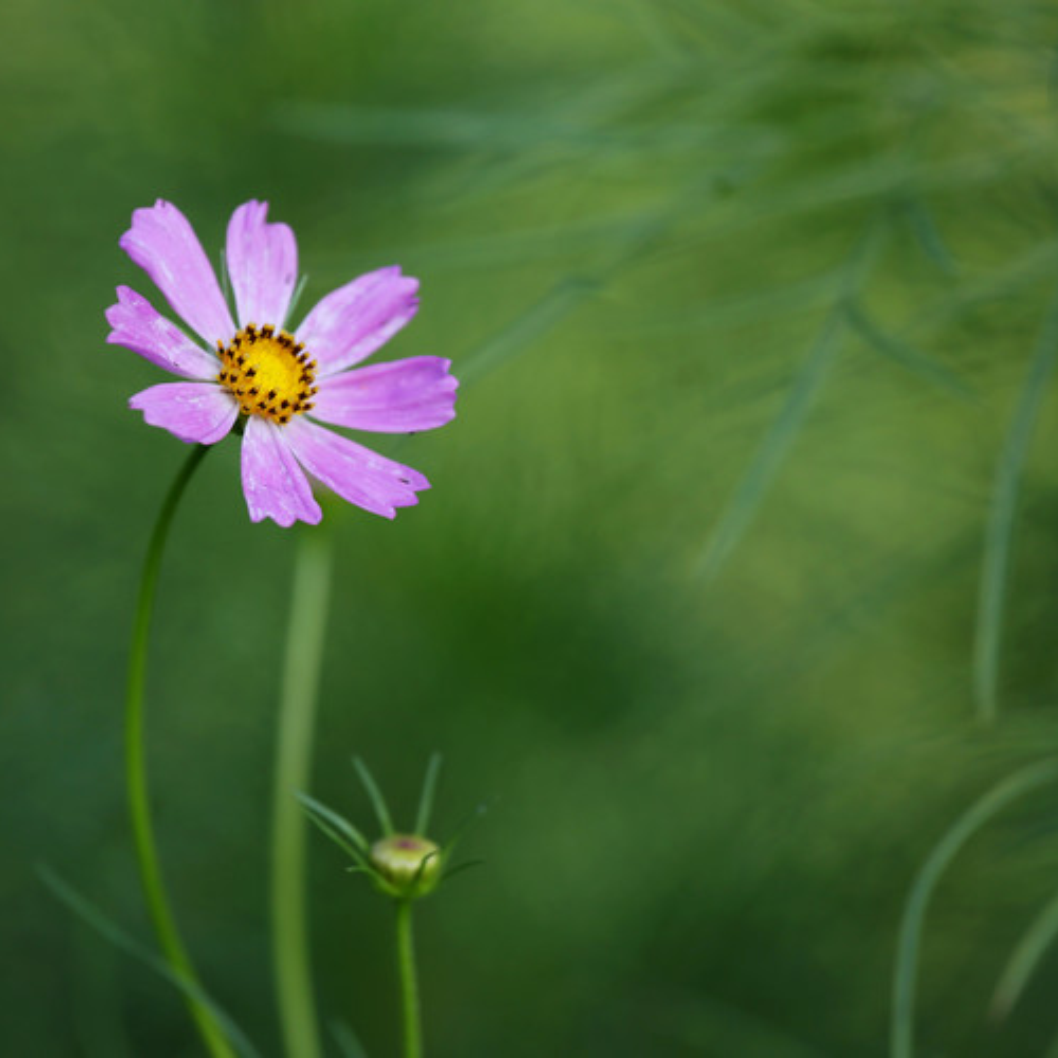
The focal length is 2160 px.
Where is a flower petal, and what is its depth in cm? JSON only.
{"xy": [354, 470], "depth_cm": 34.0}
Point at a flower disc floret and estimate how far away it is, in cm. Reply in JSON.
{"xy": [269, 373], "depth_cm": 33.8}
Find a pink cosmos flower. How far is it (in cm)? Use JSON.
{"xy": [278, 365], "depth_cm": 34.1}
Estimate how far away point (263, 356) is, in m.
0.34
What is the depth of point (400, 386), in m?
0.35
